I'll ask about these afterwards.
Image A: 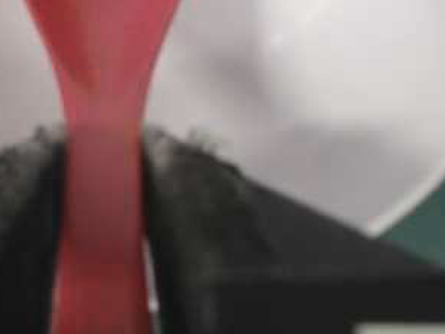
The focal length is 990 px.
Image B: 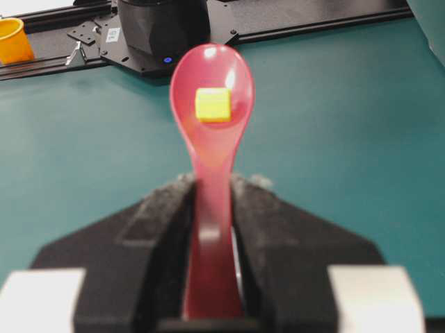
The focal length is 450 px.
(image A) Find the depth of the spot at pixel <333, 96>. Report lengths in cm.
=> Roughly 20.9 centimetres from the viewpoint.
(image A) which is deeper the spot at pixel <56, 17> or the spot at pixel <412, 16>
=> My answer is the spot at pixel <412, 16>.
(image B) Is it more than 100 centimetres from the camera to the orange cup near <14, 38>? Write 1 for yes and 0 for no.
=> 0
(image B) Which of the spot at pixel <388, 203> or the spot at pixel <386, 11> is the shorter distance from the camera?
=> Pretty sure it's the spot at pixel <388, 203>.
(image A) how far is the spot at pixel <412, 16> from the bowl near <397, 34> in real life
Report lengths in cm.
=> Estimated: 0.5 centimetres.
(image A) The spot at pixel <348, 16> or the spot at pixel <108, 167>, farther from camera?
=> I think the spot at pixel <348, 16>.
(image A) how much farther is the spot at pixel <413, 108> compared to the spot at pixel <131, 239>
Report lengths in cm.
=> Around 3.4 centimetres deeper.
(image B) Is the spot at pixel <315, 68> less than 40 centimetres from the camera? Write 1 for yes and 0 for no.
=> 0
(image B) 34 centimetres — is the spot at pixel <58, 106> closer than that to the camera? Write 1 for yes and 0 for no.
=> 0
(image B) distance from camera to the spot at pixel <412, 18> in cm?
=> It's roughly 67.0 centimetres from the lens.
